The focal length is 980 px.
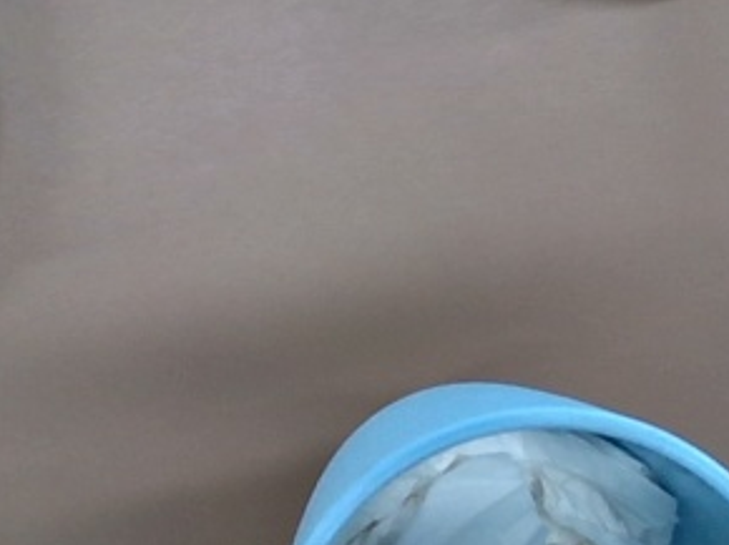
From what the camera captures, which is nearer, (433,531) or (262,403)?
(433,531)

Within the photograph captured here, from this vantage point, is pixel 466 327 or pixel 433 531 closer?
pixel 433 531

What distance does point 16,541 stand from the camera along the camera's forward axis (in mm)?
331

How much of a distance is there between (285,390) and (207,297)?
4.1 centimetres

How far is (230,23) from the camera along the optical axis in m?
0.32

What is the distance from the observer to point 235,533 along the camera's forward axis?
0.33m

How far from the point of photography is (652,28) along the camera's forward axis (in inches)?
12.68

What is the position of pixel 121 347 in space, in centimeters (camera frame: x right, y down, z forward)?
(-8.1, 2.5, 32.6)

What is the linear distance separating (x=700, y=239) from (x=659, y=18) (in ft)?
0.25

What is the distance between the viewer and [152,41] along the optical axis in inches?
12.48

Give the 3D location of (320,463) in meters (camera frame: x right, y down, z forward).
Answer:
(-0.015, 0.064, 0.331)

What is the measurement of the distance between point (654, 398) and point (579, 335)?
3.4cm

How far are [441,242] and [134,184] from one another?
10.4 cm

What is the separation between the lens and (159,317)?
32.5 cm

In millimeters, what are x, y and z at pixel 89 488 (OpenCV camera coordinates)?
(-93, 73, 330)

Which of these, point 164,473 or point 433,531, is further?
point 164,473

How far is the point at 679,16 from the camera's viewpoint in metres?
0.32

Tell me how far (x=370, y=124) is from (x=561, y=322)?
3.64 inches

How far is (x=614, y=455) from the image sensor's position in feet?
0.59

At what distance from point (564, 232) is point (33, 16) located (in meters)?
0.19

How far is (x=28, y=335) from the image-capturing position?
0.33 m
